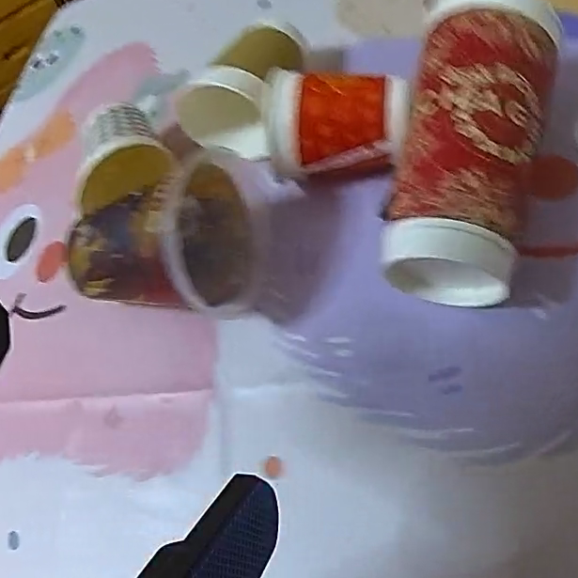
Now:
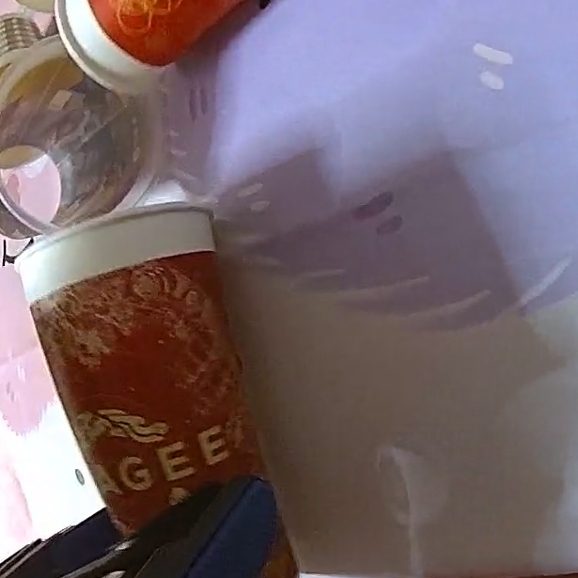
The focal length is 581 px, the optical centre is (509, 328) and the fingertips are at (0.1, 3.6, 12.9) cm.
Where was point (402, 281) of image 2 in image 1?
[452, 428]
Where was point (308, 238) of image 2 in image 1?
[382, 385]
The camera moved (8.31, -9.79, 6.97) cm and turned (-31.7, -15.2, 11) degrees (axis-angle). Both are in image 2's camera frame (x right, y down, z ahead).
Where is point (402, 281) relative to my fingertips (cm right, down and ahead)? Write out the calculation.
Same point in image 1: (452, 428)
Lens distortion: small
Corrected for the turn = (452, 428) rotated by (31.7, 15.2, -11) degrees = (600, 87)
Parallax in x = 600 - 402 = 198 px
Pixels from centre = 600 - 509 = 91 px
Depth = (focal length * move right - pixels from centre * move ahead) / parallax = (581 * 8.31 - 91 * 6.97) / 198 = (4828.11 - 634.27) / 198 = 4193.84 / 198 = 21.2 cm
Right of the camera = (x - centre x) * depth / focal length = (402 - 509) * 21.2 / 581 = -3.9 cm
Down from the camera = (y - centre y) * depth / focal length = (281 - 328) * 21.2 / 581 = -1.7 cm
From the fingertips = (right, down, depth) - fingertips = (-3.9, -1.7, 21.2) - (0.1, 3.6, 12.9) = (-4.0, -5.3, 8.3) cm
Would closing now pinch that exact spot? no
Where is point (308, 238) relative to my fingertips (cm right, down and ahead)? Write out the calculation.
Same point in image 1: (382, 385)
Lens distortion: small
Corrected for the turn = (382, 385) rotated by (31.7, 15.2, -11) degrees = (517, 57)
Parallax in x = 517 - 308 = 209 px
Pixels from centre = 517 - 509 = 8 px
Depth = (focal length * move right - pixels from centre * move ahead) / parallax = (581 * 8.31 - 8 * 6.97) / 209 = (4828.11 - 55.76) / 209 = 4772.35 / 209 = 22.8 cm
Right of the camera ~ -8.3 cm
Down from the camera ~ -3.7 cm
From the fingertips = (right, down, depth) - fingertips = (-8.3, -3.7, 22.8) - (0.1, 3.6, 12.9) = (-8.4, -7.3, 9.9) cm
Would closing now pinch that exact spot? no
